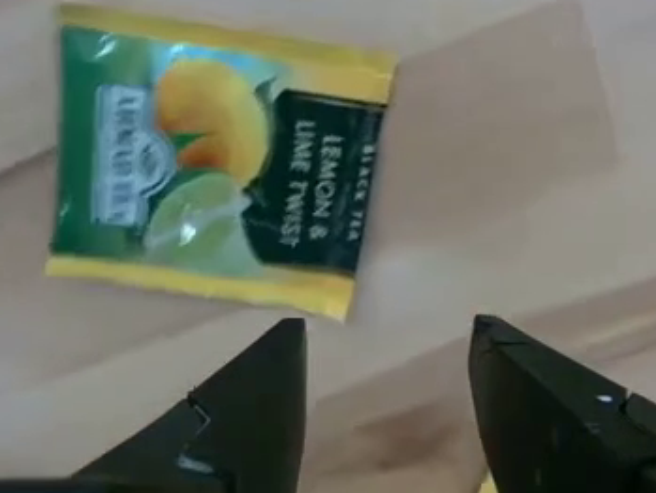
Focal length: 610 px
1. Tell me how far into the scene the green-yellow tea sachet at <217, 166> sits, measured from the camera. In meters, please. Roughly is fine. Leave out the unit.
0.15
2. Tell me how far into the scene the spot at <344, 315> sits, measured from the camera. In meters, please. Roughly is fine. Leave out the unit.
0.16
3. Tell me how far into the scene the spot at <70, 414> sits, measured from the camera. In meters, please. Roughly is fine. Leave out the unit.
0.17
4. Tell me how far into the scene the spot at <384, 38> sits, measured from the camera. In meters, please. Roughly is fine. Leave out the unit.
0.14
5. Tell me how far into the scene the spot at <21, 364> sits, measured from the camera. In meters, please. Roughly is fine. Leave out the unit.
0.17
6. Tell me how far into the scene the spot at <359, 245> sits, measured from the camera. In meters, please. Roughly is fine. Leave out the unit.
0.16
